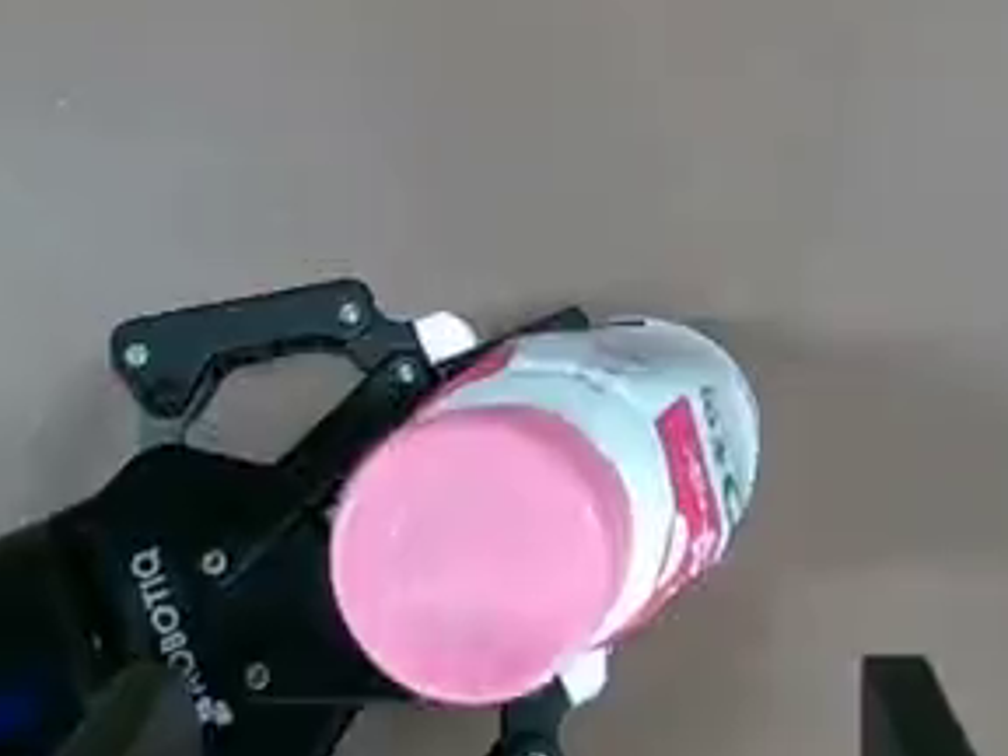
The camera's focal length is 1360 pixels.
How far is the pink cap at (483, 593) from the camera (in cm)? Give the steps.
Physical size ~ 4.0 cm
Endpoints: (483, 407), (483, 705)
Size in the image = 705 - 407 = 298 px
Depth = focal length * physical size / size in the image = 1360 * 4.0 / 298 = 18.3 cm
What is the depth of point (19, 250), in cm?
41.4
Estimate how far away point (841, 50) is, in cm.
38.6
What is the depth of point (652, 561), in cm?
20.4
